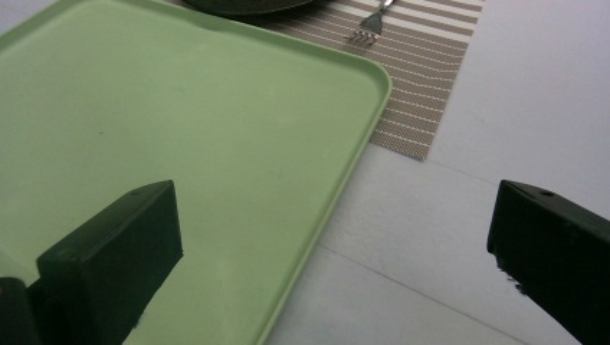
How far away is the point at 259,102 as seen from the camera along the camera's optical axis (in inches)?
10.15

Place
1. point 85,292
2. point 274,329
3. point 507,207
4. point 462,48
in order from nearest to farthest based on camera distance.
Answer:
point 85,292, point 507,207, point 274,329, point 462,48

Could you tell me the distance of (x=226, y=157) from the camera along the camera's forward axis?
0.755 ft

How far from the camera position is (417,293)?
6.95 inches

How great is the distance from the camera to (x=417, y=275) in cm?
18.2

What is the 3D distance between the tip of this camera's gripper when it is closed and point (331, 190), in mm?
99

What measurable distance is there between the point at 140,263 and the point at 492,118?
262mm

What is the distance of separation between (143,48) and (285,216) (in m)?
0.23

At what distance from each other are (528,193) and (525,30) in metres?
0.31

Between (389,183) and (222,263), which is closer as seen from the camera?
(222,263)

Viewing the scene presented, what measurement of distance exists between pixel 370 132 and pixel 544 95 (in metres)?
0.16

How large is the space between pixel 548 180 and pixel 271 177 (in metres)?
0.19

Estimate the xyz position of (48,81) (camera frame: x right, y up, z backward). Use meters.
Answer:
(-0.237, 0.086, -0.287)

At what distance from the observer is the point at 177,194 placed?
216mm

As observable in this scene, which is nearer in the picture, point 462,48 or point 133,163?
point 133,163

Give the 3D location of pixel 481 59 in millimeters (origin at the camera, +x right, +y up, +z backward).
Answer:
(161, 103, -282)

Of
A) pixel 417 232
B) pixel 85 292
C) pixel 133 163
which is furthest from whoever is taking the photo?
pixel 133 163

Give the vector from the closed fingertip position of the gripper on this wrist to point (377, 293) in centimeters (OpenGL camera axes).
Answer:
(3.3, -6.1, -6.5)

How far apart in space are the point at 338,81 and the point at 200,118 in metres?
0.12

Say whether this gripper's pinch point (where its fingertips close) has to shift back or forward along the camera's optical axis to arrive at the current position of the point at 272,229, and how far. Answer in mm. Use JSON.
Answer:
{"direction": "forward", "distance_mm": 86}

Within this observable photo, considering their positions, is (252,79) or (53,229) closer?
(53,229)

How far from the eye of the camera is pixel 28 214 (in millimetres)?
213

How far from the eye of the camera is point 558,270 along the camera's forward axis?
7.1 centimetres

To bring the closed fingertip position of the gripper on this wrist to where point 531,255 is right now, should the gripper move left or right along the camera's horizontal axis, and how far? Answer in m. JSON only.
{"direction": "right", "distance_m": 0.048}

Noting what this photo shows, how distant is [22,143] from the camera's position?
0.25m

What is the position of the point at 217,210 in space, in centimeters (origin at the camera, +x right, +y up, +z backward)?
(-5.7, -2.5, -20.7)

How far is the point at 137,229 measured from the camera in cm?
6.9
